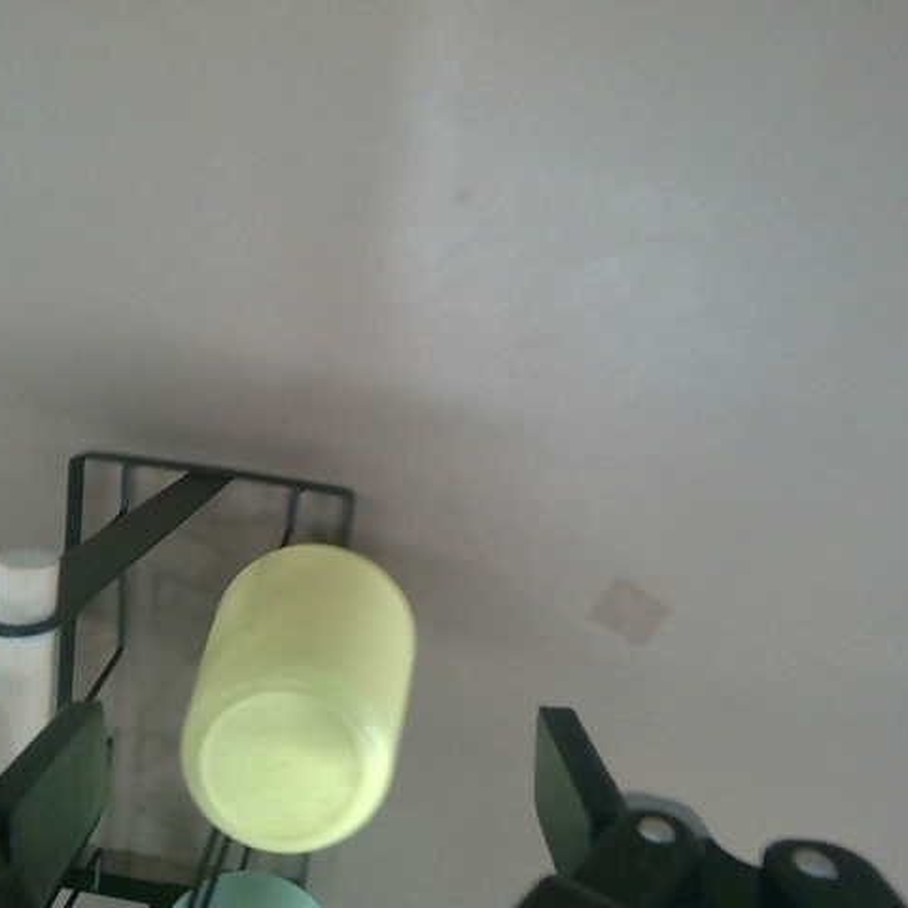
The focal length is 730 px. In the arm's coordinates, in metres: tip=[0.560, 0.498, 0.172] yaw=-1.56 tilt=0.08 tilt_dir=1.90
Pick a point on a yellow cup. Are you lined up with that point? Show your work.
Yellow cup: at (303, 697)
Going straight down, the gripper lands at: (346, 659)
Error right in the picture: about -0.010 m
Error up in the picture: about -0.004 m
Picture right, in the arm's axes = (cos(yaw), sin(yaw)) = (cos(-1.56), sin(-1.56)) = (0.011, -1.000)
Picture up, in the arm's axes = (-sin(yaw), cos(yaw)) = (1.000, 0.011)
Move = error right * picture right + error up * picture up = -0.010 * (0.011, -1.000) + (-0.004) * (1.000, 0.011) = (-0.004, 0.010) m
New position = tip + move = (0.560, 0.498) + (-0.004, 0.010) = (0.556, 0.508) m
Length of the move = sqrt((-0.004)^2 + 0.010^2) = 0.011 m
Lined up (within 0.02 m)? 0.011 < 0.02, so yes
